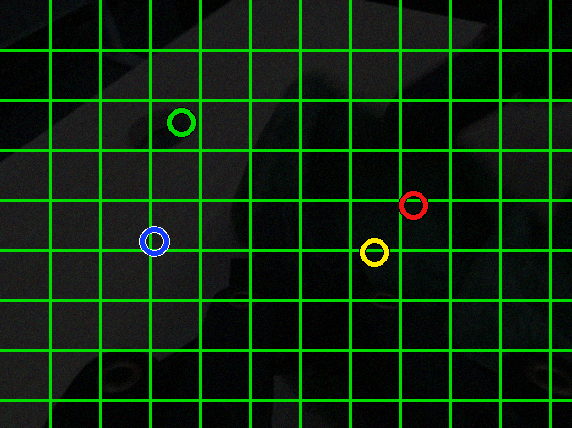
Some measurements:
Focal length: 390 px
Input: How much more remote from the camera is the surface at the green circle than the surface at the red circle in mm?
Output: ~129 millimetres
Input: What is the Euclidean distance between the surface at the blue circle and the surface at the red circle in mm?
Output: ~146 millimetres
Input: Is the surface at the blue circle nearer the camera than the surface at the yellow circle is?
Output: No
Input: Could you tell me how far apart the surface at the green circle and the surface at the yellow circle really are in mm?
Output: ~203 millimetres
